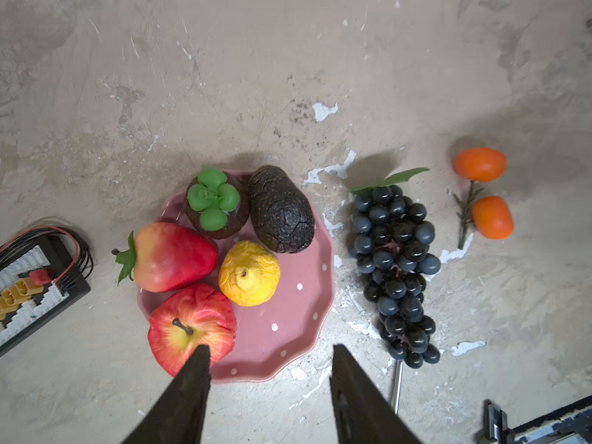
Is the yellow lemon near (248, 278) within a radius of 15 centimetres around the gripper fingertips? -> Yes
L/R offset to the green-topped mangosteen near (216, 195) from the tips? I need it in cm. Tell me briefly. -> About 4 centimetres to the left, I think.
Camera distance of the dark bumpy avocado near (280, 208)? I need it in cm. Tell me briefly. -> Close to 21 centimetres.
What's the approach-axis offset to the green-topped mangosteen near (216, 195) from the fingertips? I need it in cm. Tell me briefly. -> Something like 13 centimetres.
What is the Euclidean distance from the gripper fingertips to the pink dish near (280, 326)? I need it in cm. Tell me briefly. -> 17 centimetres, roughly.
